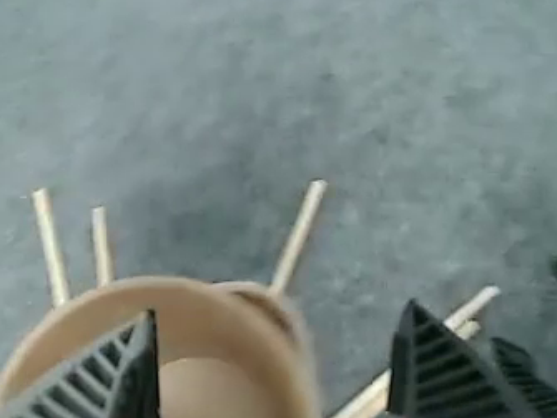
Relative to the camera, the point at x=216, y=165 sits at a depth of thirty-seven centimetres.
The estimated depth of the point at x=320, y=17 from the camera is forty centimetres.
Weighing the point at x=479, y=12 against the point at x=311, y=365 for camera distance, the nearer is the point at x=311, y=365.
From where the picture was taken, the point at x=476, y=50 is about thirty-nine centimetres away.
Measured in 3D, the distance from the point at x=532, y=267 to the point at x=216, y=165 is fifteen centimetres.
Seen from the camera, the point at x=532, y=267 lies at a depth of thirty-six centimetres.
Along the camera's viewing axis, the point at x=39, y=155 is thirty-eight centimetres out.
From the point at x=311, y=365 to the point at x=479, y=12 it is twenty centimetres.
